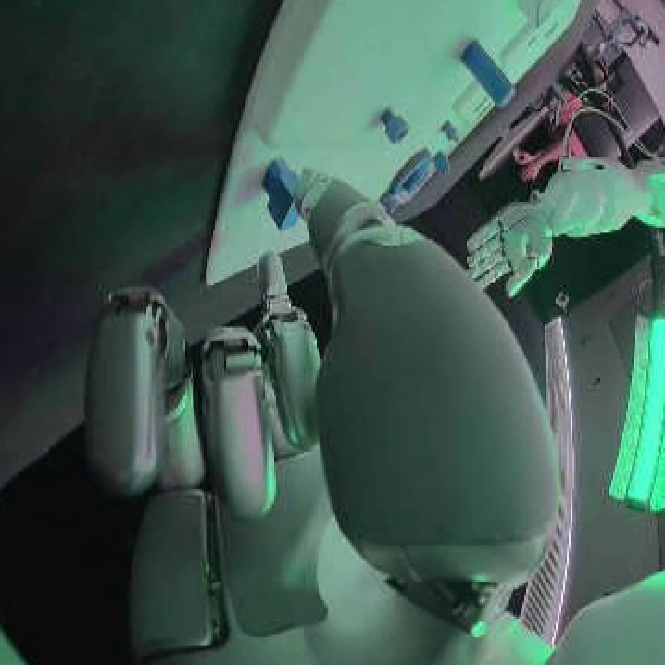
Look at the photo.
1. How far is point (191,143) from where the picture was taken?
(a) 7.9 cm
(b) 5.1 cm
(a)
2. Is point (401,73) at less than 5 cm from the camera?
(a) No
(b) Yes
(a)
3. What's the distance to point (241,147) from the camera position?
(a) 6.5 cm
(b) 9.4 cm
(b)
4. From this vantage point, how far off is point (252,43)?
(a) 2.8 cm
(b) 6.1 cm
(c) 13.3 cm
(b)
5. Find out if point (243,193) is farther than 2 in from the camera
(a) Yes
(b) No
(a)
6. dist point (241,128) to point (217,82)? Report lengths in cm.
2.2 cm
